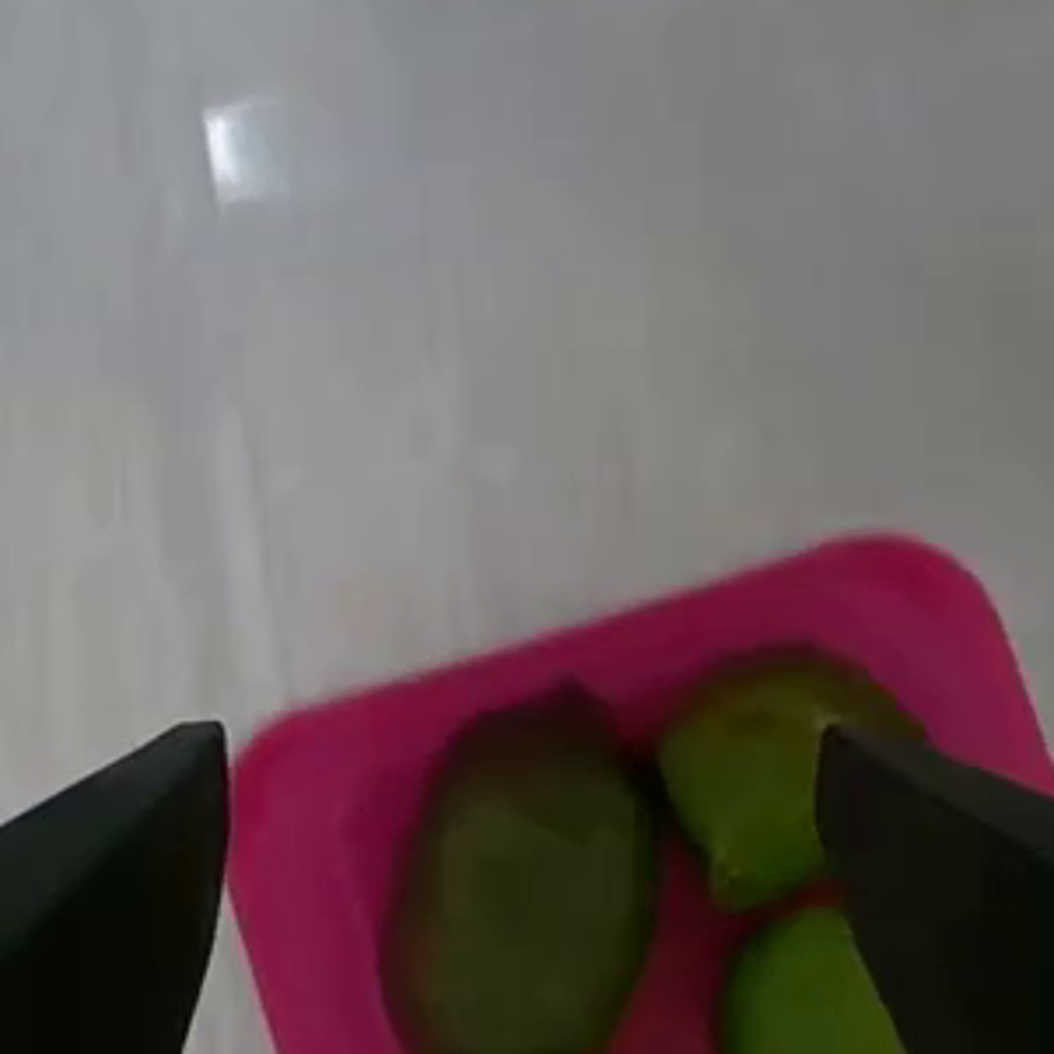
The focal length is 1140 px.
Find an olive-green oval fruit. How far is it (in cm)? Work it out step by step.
Pixel: (527, 884)
Edges: (404, 863), (651, 930)
Span in pixels = √((651 - 404)² + (930 - 863)²) = 256 px
Physical span ≈ 4.4 cm
Distance = focal length × physical span / span in pixels = 1140 × 4.4 / 256 = 19.6 cm
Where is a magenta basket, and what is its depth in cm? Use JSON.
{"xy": [877, 597], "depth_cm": 19.6}
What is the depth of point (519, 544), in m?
0.247
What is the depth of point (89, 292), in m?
0.262
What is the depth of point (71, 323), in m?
0.261
